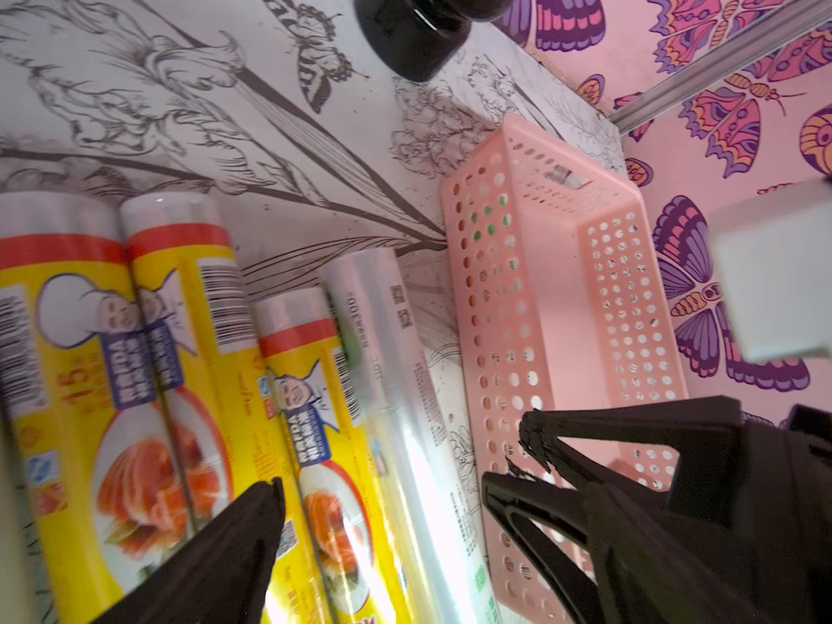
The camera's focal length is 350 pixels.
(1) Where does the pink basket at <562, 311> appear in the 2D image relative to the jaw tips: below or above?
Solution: above
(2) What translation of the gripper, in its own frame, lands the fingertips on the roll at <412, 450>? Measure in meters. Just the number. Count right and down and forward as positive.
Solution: (-0.013, 0.064, 0.075)
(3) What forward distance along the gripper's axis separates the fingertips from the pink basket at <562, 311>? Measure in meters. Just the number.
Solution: 0.286
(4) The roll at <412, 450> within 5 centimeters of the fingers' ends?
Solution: no
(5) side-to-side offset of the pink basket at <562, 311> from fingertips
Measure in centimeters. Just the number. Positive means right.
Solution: 14.2
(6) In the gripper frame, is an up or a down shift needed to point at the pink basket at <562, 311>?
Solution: down
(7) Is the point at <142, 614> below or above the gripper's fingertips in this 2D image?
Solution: below
